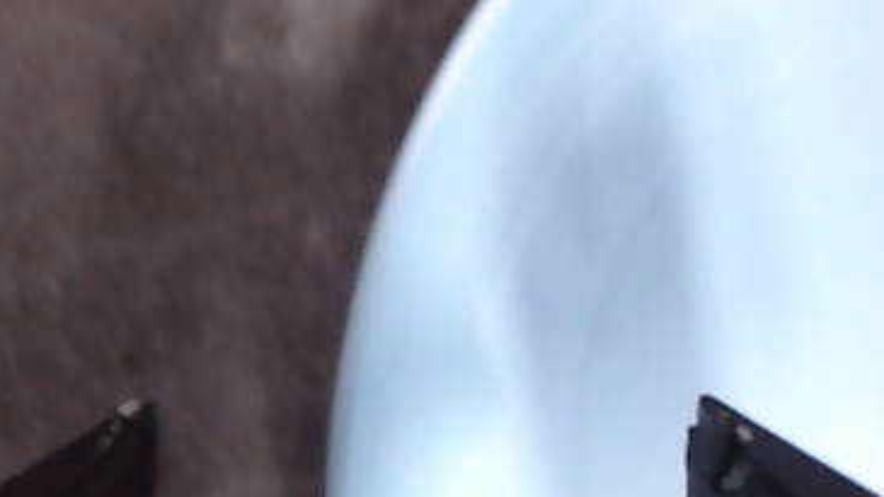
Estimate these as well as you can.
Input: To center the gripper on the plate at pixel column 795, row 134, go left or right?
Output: Right.
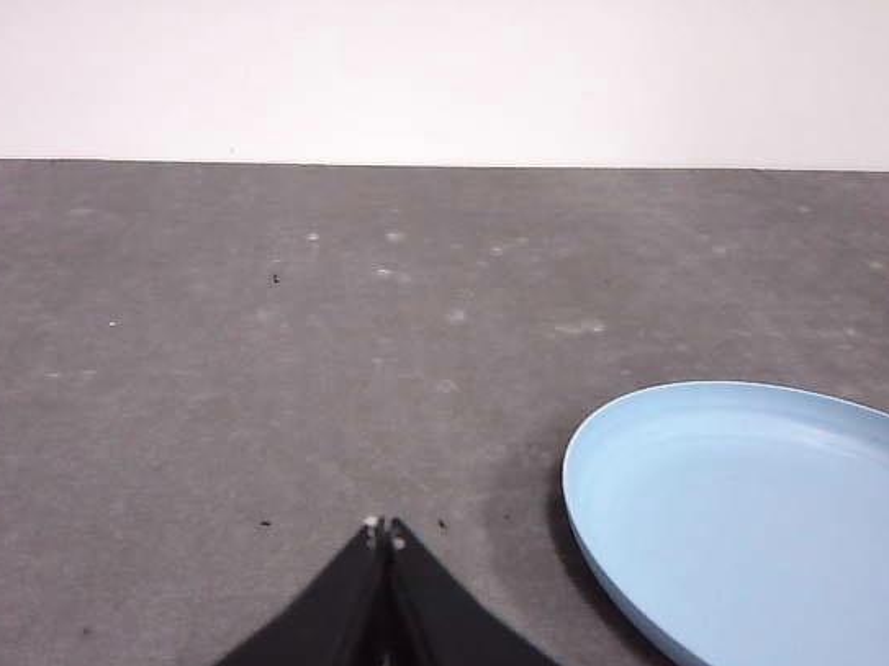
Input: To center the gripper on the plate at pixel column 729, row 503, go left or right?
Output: Right.
